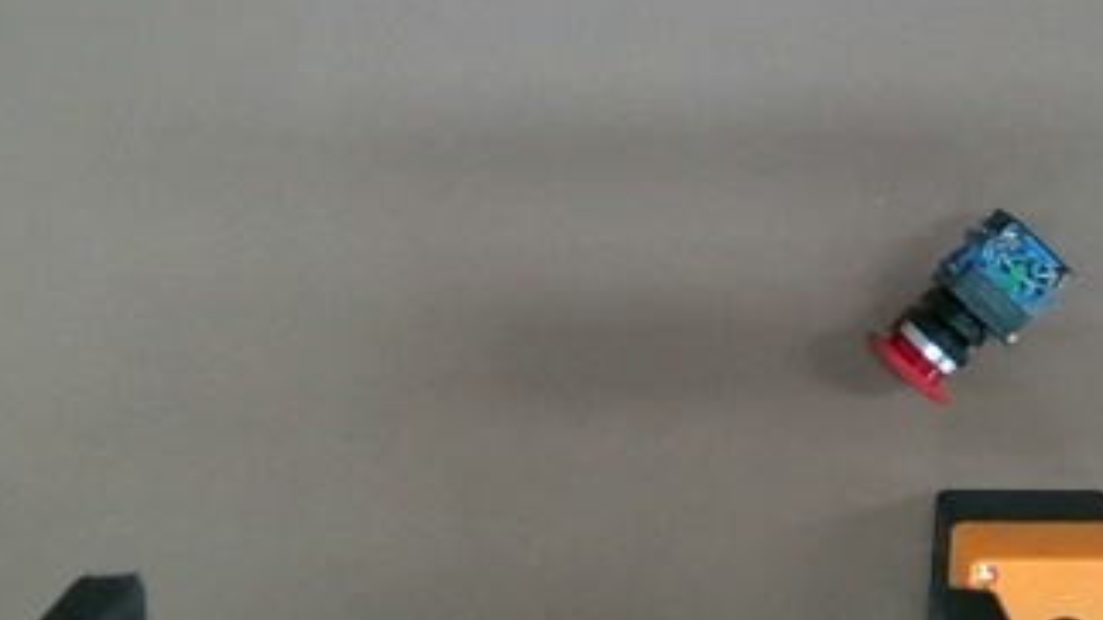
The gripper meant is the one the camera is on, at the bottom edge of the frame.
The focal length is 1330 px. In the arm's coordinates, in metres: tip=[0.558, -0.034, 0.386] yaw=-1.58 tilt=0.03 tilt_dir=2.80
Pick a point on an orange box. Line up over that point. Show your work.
Orange box: at (1063, 601)
Spot straight below the gripper: (609, 142)
Offset right in the image ≈ 0.176 m
Offset up in the image ≈ -0.175 m
Image right, in the arm's axes = (cos(yaw), sin(yaw)) = (cos(-1.58), sin(-1.58)) = (-0.009, -1.000)
Image up, in the arm's axes = (-sin(yaw), cos(yaw)) = (1.000, -0.009)
Move = offset right · image right + offset up · image up = 0.176 · (-0.009, -1.000) + (-0.175) · (1.000, -0.009) = (-0.177, -0.174) m
New position = tip + move = (0.558, -0.034) + (-0.177, -0.174) = (0.381, -0.208) m
Distance to move = √((-0.177)² + (-0.174)²) = 0.248 m
Lined up already (within 0.02 m)? 0.248 ≥ 0.02, so no
